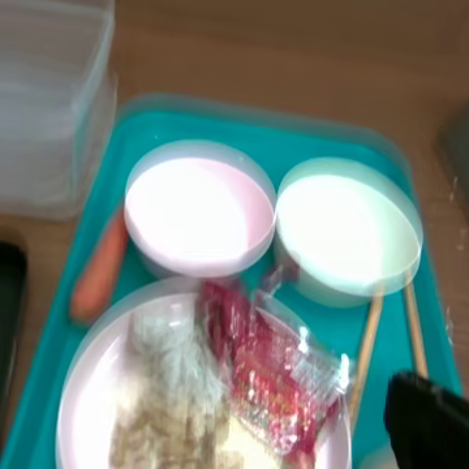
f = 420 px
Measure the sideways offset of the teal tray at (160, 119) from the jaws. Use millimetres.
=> 27 millimetres left.
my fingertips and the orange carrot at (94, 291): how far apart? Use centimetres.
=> Around 21.8 centimetres.
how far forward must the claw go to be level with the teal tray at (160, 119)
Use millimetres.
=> Around 384 millimetres.
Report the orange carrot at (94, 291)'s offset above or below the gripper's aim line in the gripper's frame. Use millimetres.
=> 97 millimetres down.
